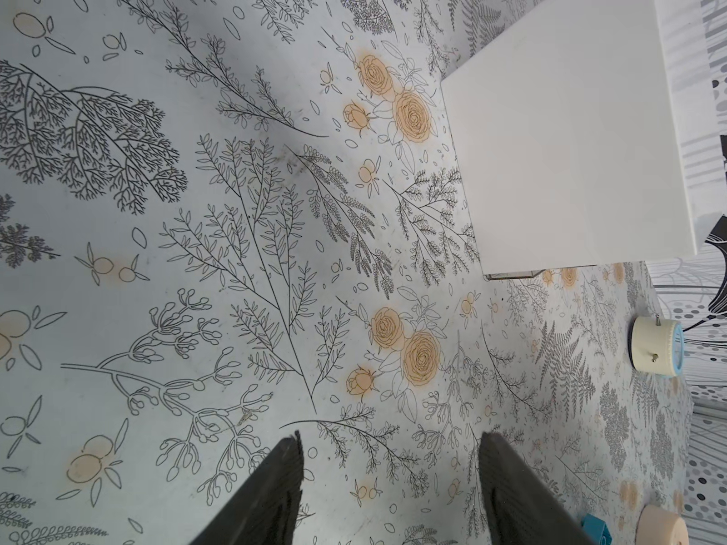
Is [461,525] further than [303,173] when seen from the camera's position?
Yes

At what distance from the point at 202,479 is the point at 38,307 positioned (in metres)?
0.10

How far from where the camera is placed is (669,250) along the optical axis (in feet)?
0.55

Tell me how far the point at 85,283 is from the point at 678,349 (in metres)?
0.69

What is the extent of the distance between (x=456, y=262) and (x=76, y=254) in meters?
0.24

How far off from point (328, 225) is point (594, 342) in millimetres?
403

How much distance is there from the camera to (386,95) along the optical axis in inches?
9.27

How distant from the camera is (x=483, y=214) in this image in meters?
0.27

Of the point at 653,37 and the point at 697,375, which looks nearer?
the point at 653,37

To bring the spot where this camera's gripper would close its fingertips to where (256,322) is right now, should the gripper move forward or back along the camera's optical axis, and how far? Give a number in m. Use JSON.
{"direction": "forward", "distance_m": 0.082}

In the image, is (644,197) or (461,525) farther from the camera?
(461,525)

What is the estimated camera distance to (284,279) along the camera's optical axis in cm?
18.6

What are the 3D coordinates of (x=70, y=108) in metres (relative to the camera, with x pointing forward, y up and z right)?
(0.144, 0.067, -0.127)

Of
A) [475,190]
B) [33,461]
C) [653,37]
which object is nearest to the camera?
[33,461]

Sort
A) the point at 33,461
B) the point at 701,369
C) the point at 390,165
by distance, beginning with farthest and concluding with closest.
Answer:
the point at 701,369 → the point at 390,165 → the point at 33,461

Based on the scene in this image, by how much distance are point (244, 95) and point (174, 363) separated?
141 mm

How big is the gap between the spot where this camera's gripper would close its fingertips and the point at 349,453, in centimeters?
12.1

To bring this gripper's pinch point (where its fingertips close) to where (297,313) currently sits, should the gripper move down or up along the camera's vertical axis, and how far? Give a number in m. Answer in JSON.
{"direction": "up", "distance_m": 0.028}

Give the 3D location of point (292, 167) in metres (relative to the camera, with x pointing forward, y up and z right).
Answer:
(0.193, 0.061, -0.043)

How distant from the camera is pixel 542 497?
6.4cm

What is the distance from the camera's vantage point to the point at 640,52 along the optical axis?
15.7cm

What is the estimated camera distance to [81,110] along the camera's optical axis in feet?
0.48

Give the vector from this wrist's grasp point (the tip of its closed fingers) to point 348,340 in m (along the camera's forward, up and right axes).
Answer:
(0.110, 0.008, -0.017)

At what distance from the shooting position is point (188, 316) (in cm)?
16.0

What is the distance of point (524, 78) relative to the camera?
0.21 m

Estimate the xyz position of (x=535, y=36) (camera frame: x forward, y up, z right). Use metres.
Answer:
(0.197, 0.147, 0.114)

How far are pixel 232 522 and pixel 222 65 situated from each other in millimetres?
198
